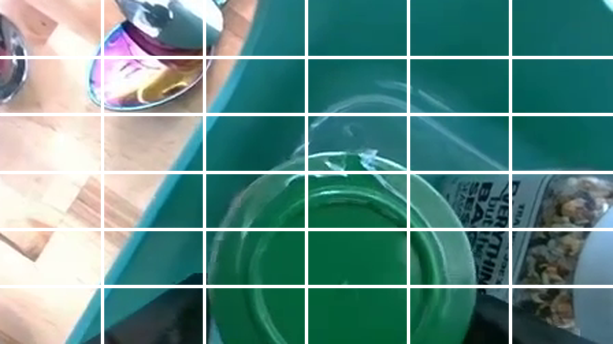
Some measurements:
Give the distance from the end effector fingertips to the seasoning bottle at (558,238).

5.5 cm.

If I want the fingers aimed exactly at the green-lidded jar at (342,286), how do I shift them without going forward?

Right: 0.1 cm, up: 1.6 cm.

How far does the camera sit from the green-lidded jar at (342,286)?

8.2 cm.

